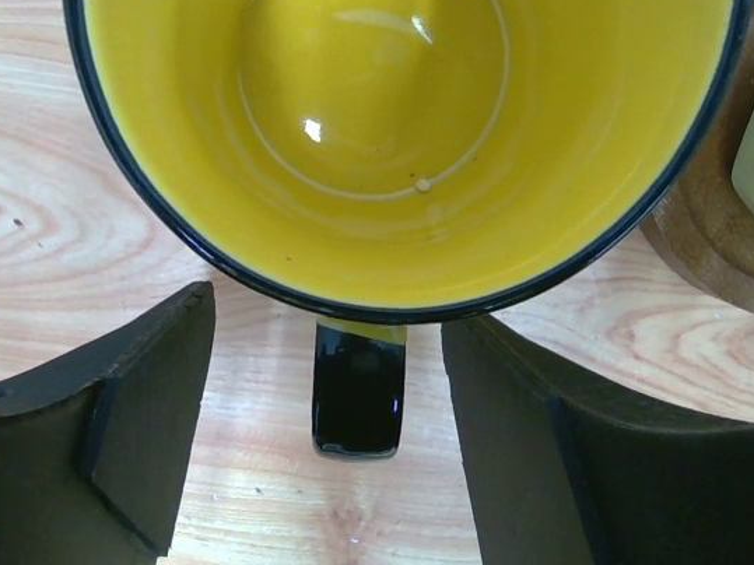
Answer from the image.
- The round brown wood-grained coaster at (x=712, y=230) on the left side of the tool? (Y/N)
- N
